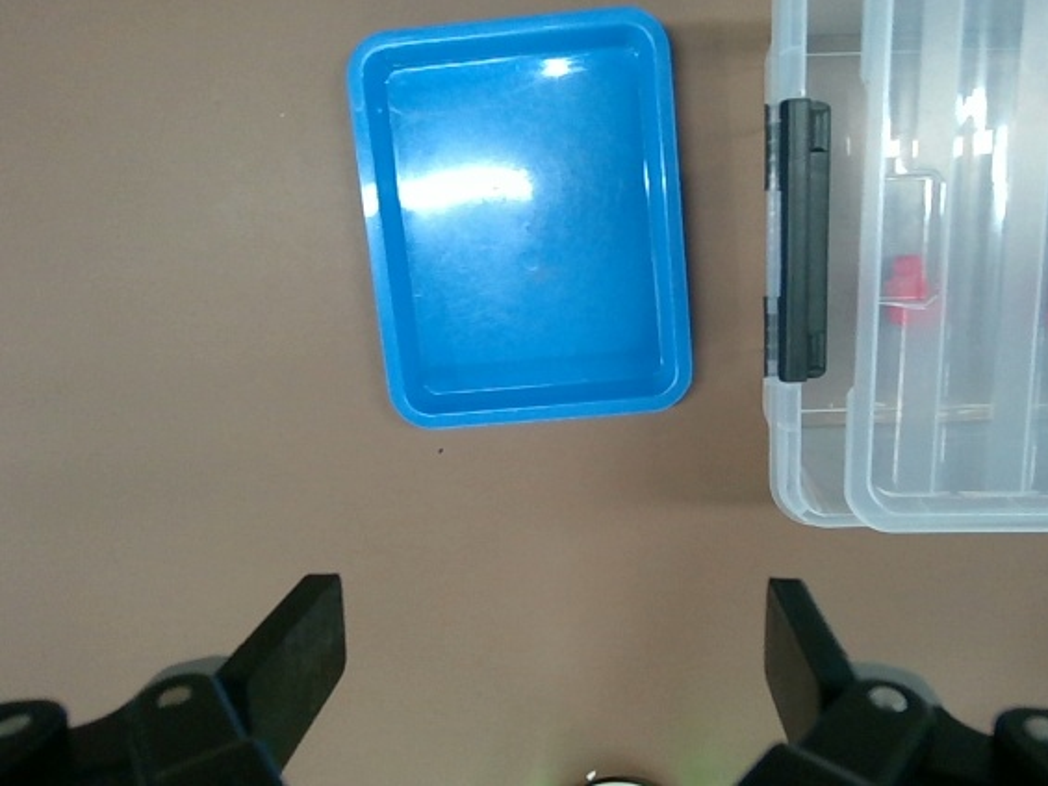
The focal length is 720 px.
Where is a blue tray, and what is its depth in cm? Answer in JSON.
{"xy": [516, 138], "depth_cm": 61.4}
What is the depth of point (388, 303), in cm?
61.6
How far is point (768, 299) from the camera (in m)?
0.473
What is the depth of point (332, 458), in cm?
66.6
